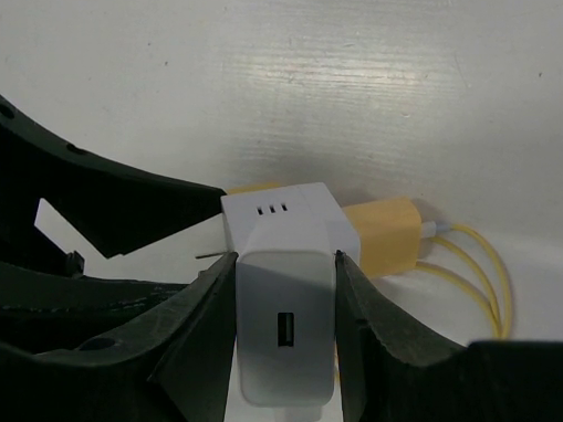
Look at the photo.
distance from the spot at (486, 336) to the spot at (185, 201) in mm?
Answer:
The distance is about 191 millimeters.
how far between the spot at (296, 111) and the spot at (166, 67)
(in mm)
Answer:
roughly 119 millimeters
I need to know: is the spot at (92, 292) over 85 millimeters from the camera?
Answer:
Yes
